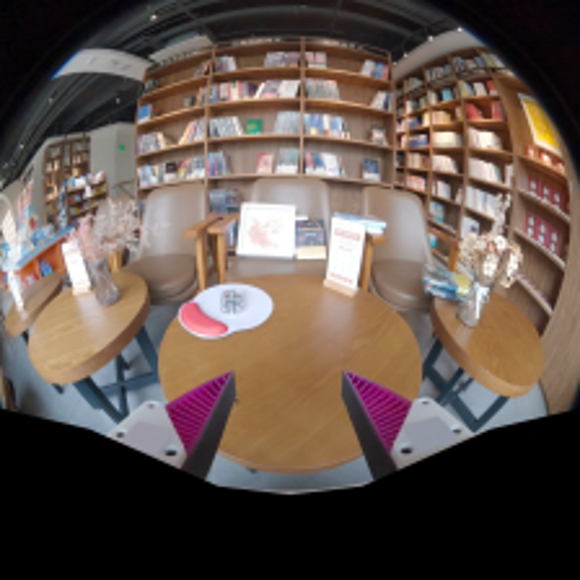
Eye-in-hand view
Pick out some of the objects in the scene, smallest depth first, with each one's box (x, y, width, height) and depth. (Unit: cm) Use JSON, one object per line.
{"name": "round wooden side table", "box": [161, 274, 261, 200], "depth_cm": 33.2}
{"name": "glass vase", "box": [456, 280, 36, 46], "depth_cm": 51.7}
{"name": "glass vase", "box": [88, 259, 31, 47], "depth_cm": 52.9}
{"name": "white sign stand", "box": [324, 218, 41, 80], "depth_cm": 63.0}
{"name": "brown leather chair", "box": [124, 184, 94, 122], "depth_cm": 109.5}
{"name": "book", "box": [295, 220, 31, 39], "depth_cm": 116.5}
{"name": "framed picture", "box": [236, 202, 59, 57], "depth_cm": 116.6}
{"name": "brown leather chair", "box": [362, 186, 96, 125], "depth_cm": 118.4}
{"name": "brown leather chair", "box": [210, 176, 121, 106], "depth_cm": 120.2}
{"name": "book", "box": [246, 119, 16, 16], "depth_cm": 175.9}
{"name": "book", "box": [362, 158, 19, 23], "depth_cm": 188.8}
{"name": "book", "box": [256, 153, 18, 20], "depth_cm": 200.3}

